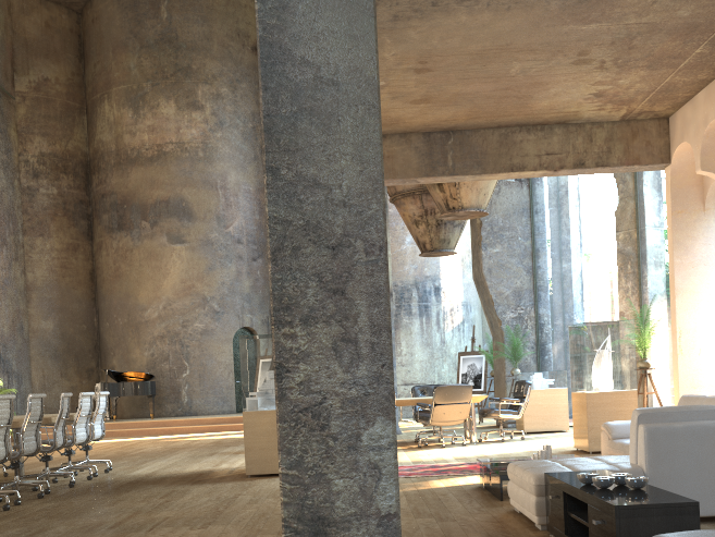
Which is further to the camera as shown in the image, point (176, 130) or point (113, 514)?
point (176, 130)

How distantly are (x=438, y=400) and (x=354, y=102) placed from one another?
9910mm

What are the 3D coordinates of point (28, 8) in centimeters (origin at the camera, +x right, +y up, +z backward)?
(-866, 677, -2612)

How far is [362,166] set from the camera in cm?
364

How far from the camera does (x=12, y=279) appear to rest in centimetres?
2402

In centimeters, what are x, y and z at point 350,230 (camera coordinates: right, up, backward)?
(-3, 14, -361)

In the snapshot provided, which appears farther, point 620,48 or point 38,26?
point 38,26

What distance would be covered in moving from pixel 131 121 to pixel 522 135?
1611 cm

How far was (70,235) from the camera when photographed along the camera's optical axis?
85.3 ft

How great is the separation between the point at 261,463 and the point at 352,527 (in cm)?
686

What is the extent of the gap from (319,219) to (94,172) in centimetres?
2394

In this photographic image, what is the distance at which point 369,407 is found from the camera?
11.6 feet

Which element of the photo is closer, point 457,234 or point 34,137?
point 457,234

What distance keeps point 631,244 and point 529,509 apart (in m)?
10.5

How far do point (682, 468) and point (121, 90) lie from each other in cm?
2222

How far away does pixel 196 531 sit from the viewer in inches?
252

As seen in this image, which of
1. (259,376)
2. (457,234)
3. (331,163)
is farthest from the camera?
(259,376)

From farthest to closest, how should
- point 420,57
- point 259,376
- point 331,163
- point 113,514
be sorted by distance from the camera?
point 259,376 → point 420,57 → point 113,514 → point 331,163

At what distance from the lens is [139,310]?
2488 cm

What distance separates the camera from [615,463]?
6153 mm

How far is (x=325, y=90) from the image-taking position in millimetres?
3675

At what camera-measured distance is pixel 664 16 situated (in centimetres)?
835

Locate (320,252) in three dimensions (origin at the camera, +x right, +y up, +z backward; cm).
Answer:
(-14, 6, -360)
